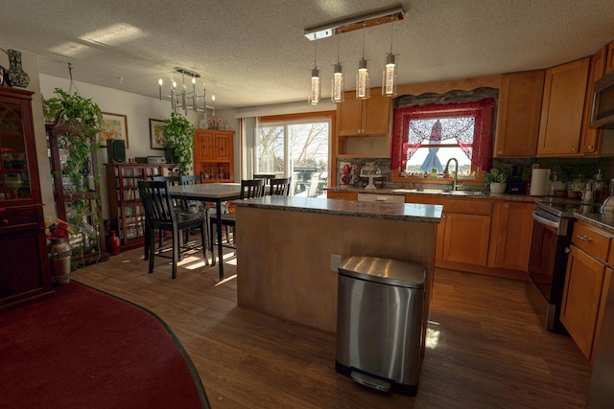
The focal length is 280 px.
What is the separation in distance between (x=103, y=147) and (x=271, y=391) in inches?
163

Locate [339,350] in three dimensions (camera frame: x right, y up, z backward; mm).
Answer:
(180, -816, -1570)

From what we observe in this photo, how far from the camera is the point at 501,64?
2959 millimetres

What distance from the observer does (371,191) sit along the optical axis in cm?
373

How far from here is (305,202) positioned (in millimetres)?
2152

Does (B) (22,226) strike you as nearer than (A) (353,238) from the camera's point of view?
No

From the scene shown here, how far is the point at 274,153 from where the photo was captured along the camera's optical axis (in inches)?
213

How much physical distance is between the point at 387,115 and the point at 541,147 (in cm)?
176

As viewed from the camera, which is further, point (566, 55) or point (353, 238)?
point (566, 55)

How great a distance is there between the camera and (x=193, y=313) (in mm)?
2266

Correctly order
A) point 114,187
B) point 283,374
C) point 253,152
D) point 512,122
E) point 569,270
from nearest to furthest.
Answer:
point 283,374 < point 569,270 < point 512,122 < point 114,187 < point 253,152

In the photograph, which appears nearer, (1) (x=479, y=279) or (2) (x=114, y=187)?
(1) (x=479, y=279)

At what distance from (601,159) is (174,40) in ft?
14.4

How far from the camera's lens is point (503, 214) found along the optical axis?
119 inches

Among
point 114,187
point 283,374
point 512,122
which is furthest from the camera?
point 114,187

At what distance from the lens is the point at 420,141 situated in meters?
3.90

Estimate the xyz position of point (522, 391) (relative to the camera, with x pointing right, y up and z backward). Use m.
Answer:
(1.15, -1.00, -1.50)

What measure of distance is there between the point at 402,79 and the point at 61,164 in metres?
4.20

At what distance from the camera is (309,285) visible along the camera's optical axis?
2.05 m

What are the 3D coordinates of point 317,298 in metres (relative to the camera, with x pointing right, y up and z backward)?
(0.07, -0.68, -2.04)

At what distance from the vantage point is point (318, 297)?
2.04 meters

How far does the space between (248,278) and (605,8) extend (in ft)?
10.3

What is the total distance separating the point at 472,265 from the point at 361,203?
2.03 meters
